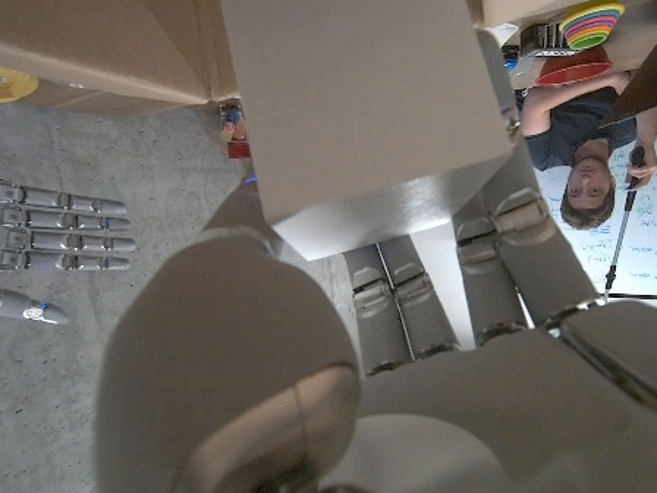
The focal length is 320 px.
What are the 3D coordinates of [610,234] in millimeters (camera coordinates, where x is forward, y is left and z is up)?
(1601, -1494, 61)

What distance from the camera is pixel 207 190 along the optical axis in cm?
115.2

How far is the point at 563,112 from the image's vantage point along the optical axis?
1.260 m

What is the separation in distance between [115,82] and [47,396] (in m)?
0.791

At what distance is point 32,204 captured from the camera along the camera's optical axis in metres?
0.375

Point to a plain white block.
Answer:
[354, 113]

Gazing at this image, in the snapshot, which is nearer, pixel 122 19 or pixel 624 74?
pixel 122 19

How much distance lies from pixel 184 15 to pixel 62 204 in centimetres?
25.7

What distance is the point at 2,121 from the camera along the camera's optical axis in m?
0.721

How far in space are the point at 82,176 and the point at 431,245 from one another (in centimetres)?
201.3

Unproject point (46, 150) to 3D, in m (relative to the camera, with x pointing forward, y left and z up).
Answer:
(0.776, 0.608, 0.189)

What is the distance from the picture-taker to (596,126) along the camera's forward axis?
1.234 metres

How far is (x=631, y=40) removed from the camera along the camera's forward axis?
28.99 inches

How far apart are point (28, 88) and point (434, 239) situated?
217.2cm

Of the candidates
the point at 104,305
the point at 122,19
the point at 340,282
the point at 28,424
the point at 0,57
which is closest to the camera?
the point at 0,57

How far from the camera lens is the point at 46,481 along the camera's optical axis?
0.723m

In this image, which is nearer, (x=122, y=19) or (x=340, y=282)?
(x=122, y=19)

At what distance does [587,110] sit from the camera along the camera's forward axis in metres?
1.221
